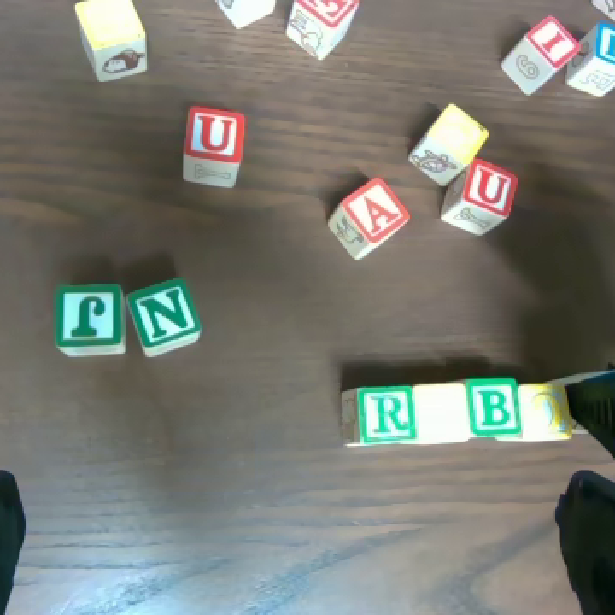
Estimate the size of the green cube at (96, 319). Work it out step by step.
Physical size: about 3.1 cm
Opposite edges: (56, 321), (125, 318)
Apparent size = sqrt((125 - 56)^2 + (321 - 318)^2) = 69 px
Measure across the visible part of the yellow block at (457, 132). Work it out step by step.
Physical size: about 2.9 cm
Opposite edges: (439, 119), (479, 149)
Apparent size = sqrt((479 - 439)^2 + (149 - 119)^2) = 50 px
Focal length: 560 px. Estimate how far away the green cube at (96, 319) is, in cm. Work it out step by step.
Depth = focal length * physical size / apparent size = 560 * 3.1 / 69 = 25.2 cm
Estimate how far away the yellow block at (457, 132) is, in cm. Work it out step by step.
Depth = focal length * physical size / apparent size = 560 * 2.9 / 50 = 32.5 cm
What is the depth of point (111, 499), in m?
0.274
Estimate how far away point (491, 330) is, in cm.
33.6
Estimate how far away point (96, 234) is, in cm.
30.1
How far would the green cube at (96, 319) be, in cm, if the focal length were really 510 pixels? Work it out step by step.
Depth = focal length * physical size / apparent size = 510 * 3.1 / 69 = 22.9 cm
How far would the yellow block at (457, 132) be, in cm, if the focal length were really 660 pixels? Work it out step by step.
Depth = focal length * physical size / apparent size = 660 * 2.9 / 50 = 38.3 cm
